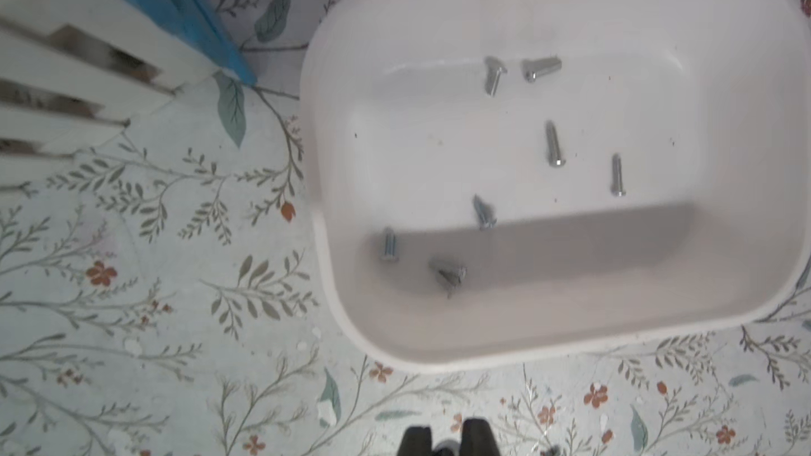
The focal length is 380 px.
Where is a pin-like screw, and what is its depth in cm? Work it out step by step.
Position in the image: (616, 160)
Edge pixels: (618, 154), (618, 196)
Size in the image = 196 - 154 = 42 px
Real size ~ 2.4 cm
Distance = focal length * real size / size in the image = 380 * 2.4 / 42 = 21.7 cm
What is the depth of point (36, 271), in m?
0.204
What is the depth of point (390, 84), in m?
0.212
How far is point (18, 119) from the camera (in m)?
0.147
